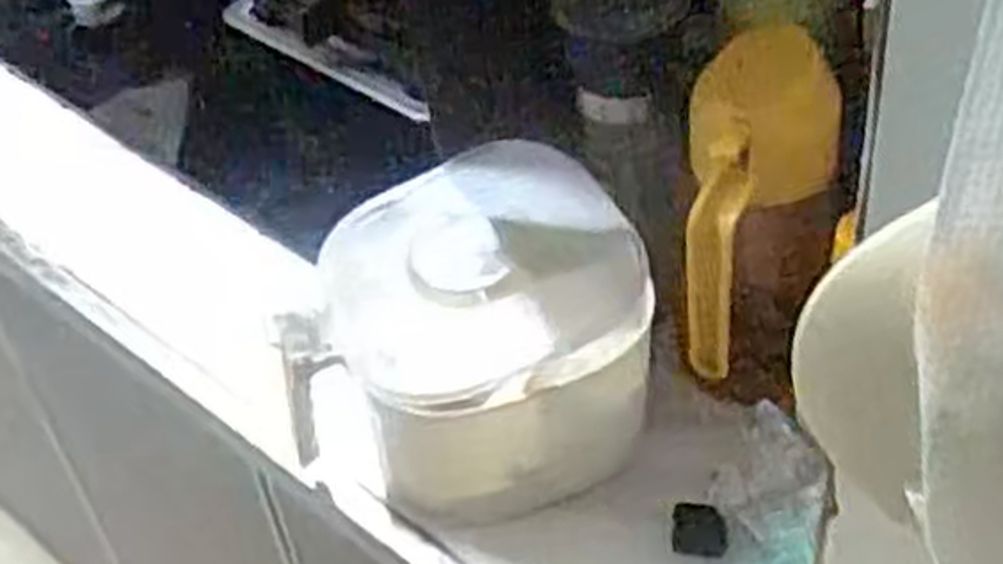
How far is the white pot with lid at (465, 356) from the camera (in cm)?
60.6
